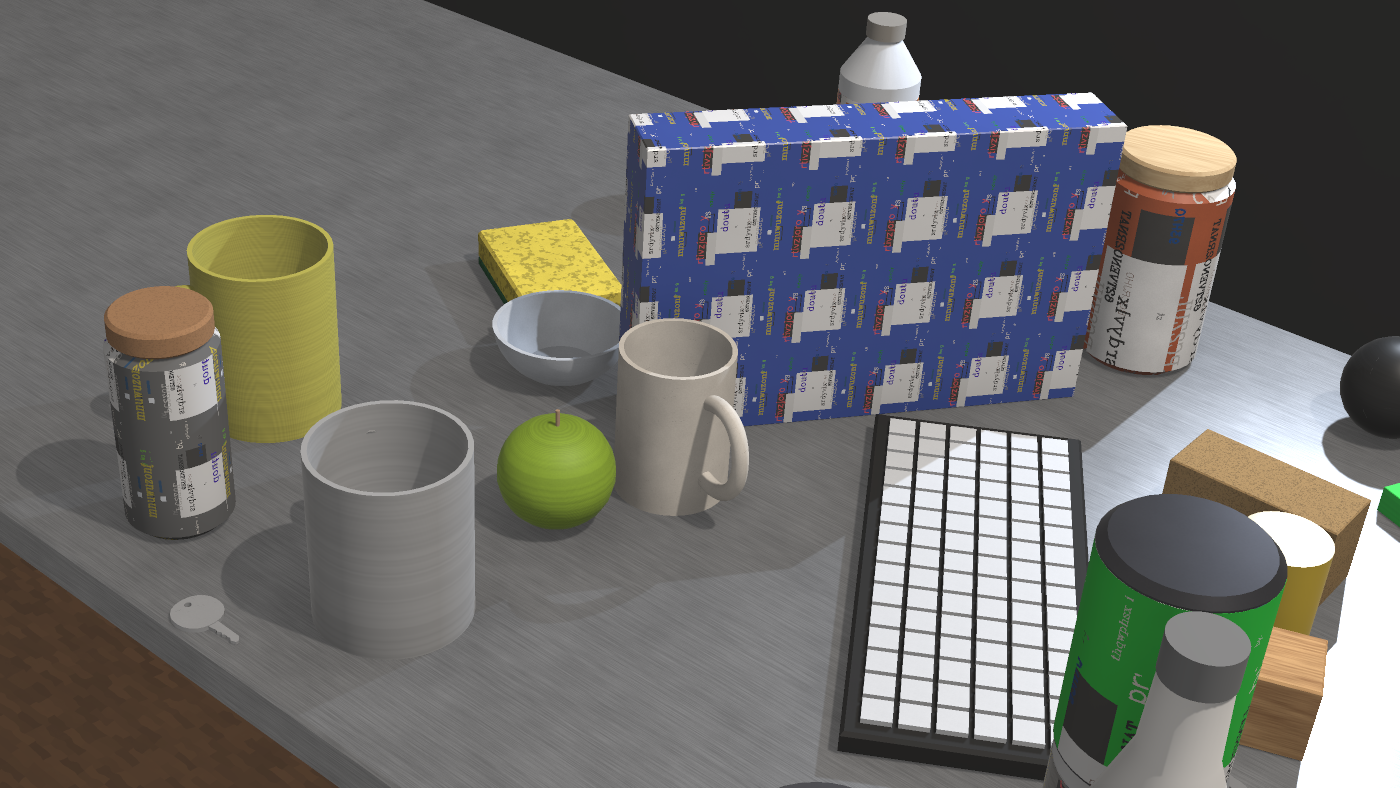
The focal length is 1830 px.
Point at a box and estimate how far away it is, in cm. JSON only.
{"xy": [876, 246], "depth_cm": 111.5}
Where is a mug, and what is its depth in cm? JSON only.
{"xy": [391, 542], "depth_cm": 91.5}
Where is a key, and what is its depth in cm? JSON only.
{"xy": [201, 616], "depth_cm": 97.1}
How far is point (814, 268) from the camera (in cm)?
111.2
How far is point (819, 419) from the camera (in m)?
1.176
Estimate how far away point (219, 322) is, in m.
1.076
